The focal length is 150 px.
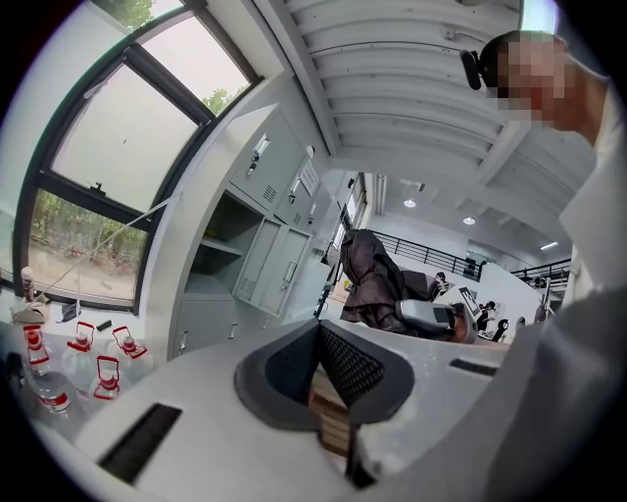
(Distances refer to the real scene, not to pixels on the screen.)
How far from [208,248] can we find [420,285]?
1.063m

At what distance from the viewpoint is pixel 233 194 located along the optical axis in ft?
1.670

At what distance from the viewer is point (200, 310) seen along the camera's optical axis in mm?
494

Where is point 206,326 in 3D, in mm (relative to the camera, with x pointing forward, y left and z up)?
(527, 487, -347)

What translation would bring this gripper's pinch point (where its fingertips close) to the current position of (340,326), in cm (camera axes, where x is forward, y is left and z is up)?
(-1.8, -0.9, 0.0)

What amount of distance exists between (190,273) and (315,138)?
5.838ft

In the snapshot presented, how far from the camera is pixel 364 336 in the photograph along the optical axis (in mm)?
78

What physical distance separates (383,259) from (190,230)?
23.93 inches

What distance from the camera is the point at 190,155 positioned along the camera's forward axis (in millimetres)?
724

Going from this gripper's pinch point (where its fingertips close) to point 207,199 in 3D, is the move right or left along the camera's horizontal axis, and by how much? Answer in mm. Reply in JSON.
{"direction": "left", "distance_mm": 397}

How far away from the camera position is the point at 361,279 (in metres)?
0.219

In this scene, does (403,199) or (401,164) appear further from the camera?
(403,199)

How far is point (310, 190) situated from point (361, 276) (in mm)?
845

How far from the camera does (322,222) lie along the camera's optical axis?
1256 mm

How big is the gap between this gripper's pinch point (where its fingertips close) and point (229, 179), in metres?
0.574

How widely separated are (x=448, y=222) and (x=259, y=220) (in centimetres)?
725.8

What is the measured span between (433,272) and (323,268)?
6.574 meters

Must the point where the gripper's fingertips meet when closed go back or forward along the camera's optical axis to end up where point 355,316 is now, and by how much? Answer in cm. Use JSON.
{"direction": "forward", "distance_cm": 7.9}

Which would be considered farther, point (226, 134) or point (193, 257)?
point (226, 134)

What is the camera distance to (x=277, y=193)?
0.713 m

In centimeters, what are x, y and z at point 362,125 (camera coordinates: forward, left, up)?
(141.3, -56.2, 145.0)

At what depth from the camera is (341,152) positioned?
182.7 cm

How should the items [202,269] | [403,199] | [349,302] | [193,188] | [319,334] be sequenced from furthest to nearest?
[403,199] → [202,269] → [193,188] → [349,302] → [319,334]

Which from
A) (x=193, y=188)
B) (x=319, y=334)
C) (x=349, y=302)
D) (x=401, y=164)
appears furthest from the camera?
(x=401, y=164)

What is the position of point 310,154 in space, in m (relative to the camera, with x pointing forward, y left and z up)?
(0.852, 0.034, 0.600)

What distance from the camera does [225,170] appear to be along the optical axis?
0.456m

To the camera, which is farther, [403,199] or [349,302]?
[403,199]
